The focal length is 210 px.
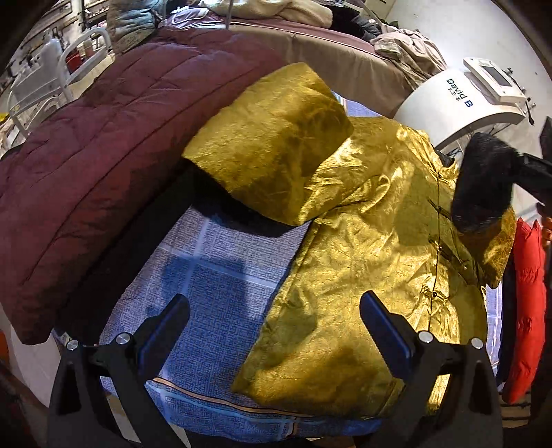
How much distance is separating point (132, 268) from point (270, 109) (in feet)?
0.696

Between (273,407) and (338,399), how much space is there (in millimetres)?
75

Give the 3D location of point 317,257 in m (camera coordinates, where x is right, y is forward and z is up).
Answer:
(0.047, 0.231, -0.028)

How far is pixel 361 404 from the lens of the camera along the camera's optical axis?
17.8 centimetres

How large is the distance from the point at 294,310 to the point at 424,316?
0.214m

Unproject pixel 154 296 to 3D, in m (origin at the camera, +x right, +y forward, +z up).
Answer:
(-0.140, 0.209, -0.074)

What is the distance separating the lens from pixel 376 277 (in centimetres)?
24.9

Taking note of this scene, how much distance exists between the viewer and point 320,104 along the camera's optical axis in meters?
0.136

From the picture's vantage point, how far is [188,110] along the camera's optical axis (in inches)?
6.69

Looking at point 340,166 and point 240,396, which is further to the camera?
point 340,166

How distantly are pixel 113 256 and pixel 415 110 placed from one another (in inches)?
51.57

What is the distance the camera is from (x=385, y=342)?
0.076 metres

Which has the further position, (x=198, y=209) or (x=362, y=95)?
(x=362, y=95)

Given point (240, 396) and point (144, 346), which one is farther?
point (240, 396)

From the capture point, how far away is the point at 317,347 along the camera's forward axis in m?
0.198

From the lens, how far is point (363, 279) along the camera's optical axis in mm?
243

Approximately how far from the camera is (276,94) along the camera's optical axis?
128 millimetres

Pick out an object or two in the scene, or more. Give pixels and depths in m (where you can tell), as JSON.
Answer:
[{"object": "gold brocade jacket", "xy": [373, 248], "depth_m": 0.258}, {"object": "white machine", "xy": [462, 103]}, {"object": "gold sleeve", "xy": [497, 248]}, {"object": "maroon quilted coat", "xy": [90, 165]}, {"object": "blue patterned bedsheet", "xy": [214, 276], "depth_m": 0.232}]
